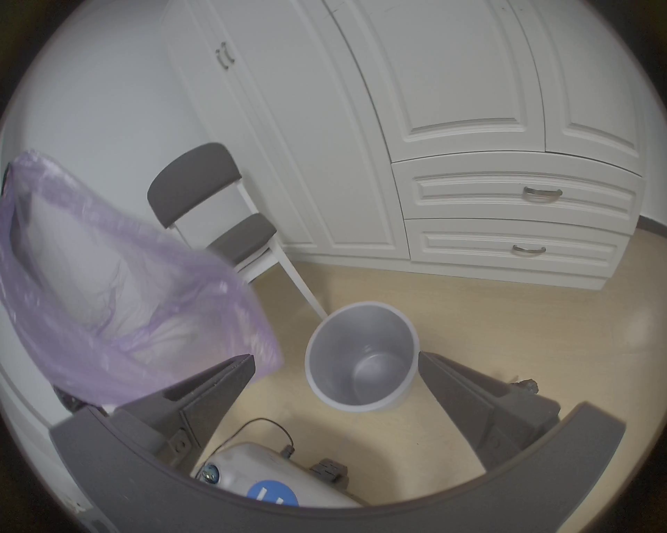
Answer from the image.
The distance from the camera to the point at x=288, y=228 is 0.913 m.
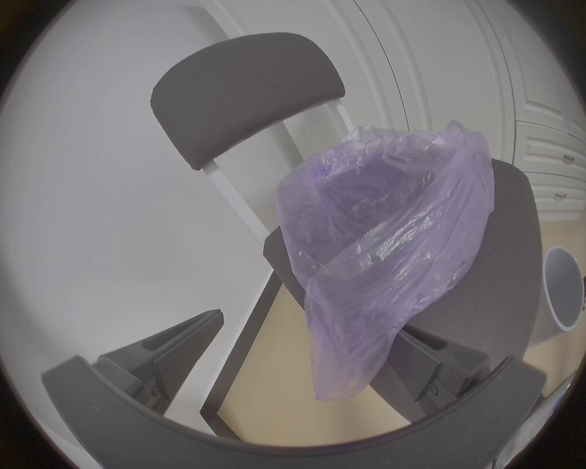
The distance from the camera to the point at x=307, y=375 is 0.421 m.
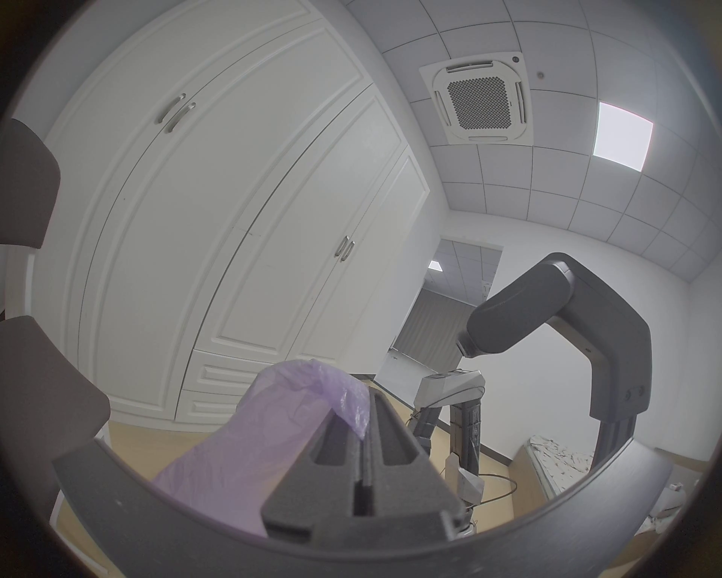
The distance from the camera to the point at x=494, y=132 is 1.302 m.
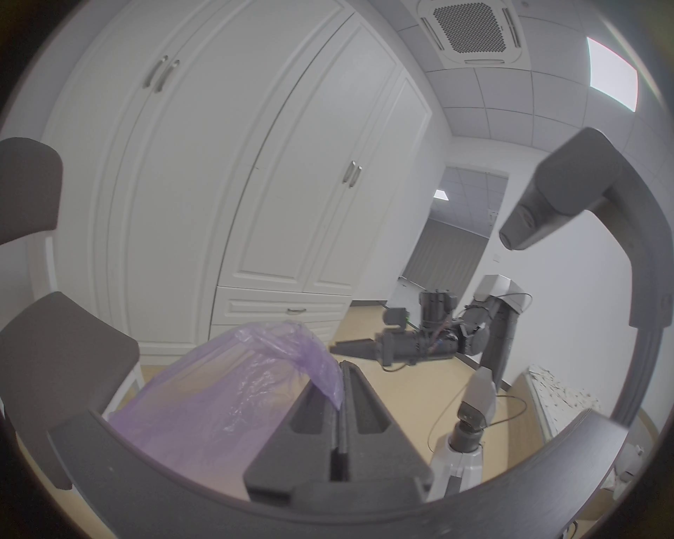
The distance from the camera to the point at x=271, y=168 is 0.546 m.
